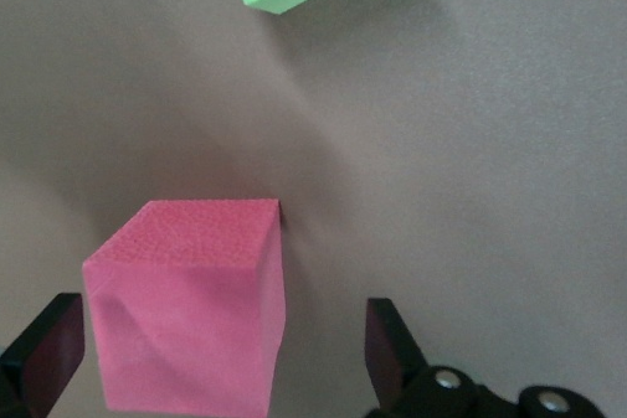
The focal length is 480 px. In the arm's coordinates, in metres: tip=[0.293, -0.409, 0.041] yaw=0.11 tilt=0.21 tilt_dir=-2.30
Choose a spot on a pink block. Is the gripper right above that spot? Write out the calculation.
Pink block: at (186, 295)
Going straight down, the gripper lands at: (225, 322)
Error right in the picture: about -0.009 m
Error up in the picture: about 0.016 m
Picture right, in the arm's axes = (cos(yaw), sin(yaw)) = (cos(0.11), sin(0.11)) = (0.994, 0.110)
Picture up, in the arm's axes = (-sin(yaw), cos(yaw)) = (-0.110, 0.994)
Move = error right * picture right + error up * picture up = -0.009 * (0.994, 0.110) + 0.016 * (-0.110, 0.994) = (-0.011, 0.015) m
Goal = tip + move = (0.293, -0.409) + (-0.011, 0.015) = (0.282, -0.394) m
Distance to move = sqrt((-0.011)^2 + 0.015^2) = 0.019 m
Lined up (within 0.02 m)? 0.019 < 0.02, so yes
